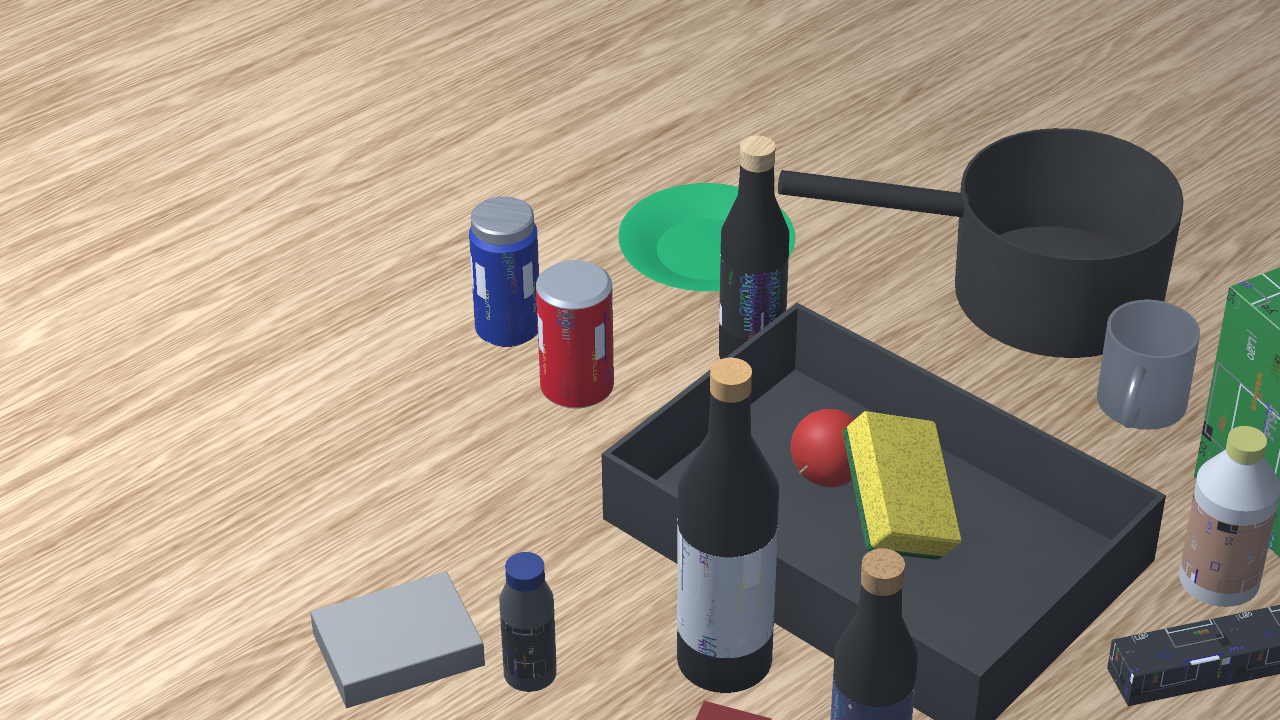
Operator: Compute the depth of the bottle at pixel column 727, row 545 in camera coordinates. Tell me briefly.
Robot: Somewhere near 1.88 metres.
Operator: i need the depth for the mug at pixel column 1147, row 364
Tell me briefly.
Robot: That's 2.17 metres.
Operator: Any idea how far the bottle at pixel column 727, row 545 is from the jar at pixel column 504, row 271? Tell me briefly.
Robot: roughly 0.46 metres
